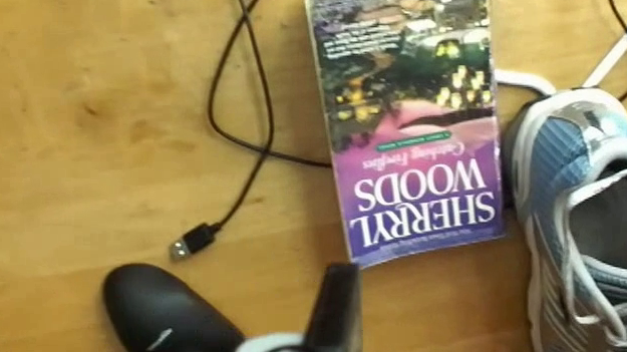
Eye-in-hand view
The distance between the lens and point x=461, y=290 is 52.4 cm.
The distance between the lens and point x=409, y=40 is 42.7 cm.
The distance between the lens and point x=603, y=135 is 38.5 cm.
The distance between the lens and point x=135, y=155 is 50.0 cm.
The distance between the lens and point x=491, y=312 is 52.9 cm.
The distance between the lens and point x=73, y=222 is 51.7 cm.
